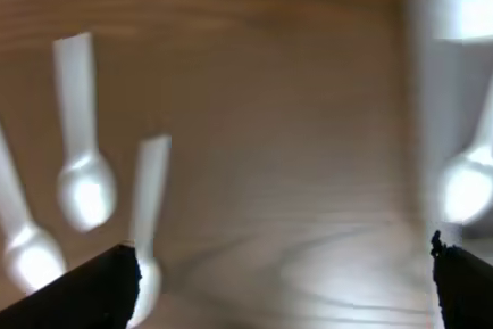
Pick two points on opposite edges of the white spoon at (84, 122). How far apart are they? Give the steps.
Physical span ≈ 17.2 cm
Endpoints: (81, 34), (88, 229)
Span in pixels = √((88 − 81)² + (229 − 34)²) = 195 px
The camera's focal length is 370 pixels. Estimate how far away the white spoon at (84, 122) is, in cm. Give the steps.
Distance = focal length × physical span / span in pixels = 370 × 17.2 / 195 = 32.6 cm
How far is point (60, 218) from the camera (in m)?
0.332
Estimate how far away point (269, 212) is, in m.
0.319
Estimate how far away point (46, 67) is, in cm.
32.0
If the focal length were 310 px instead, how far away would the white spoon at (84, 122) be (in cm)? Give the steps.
Distance = focal length × physical span / span in pixels = 310 × 17.2 / 195 = 27.3 cm
